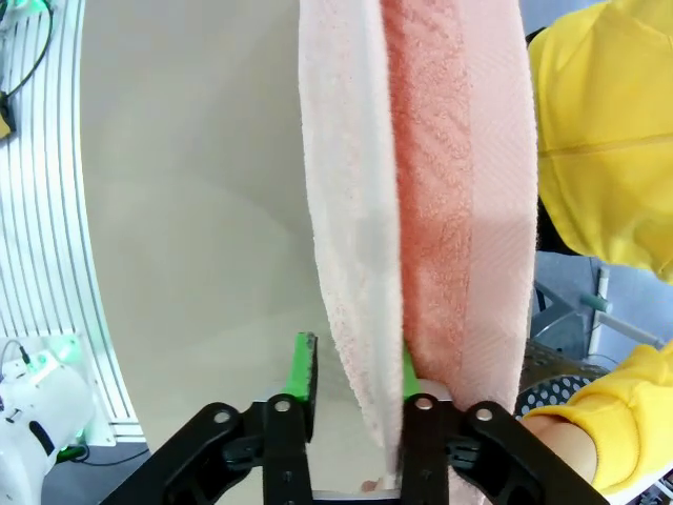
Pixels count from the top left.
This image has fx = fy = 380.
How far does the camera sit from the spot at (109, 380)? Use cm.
58 centimetres.
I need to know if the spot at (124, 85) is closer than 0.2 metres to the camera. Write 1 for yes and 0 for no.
0
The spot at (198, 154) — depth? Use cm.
41 centimetres.
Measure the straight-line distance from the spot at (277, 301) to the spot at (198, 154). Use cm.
20 centimetres.
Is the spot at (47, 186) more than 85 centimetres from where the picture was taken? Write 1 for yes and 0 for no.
0
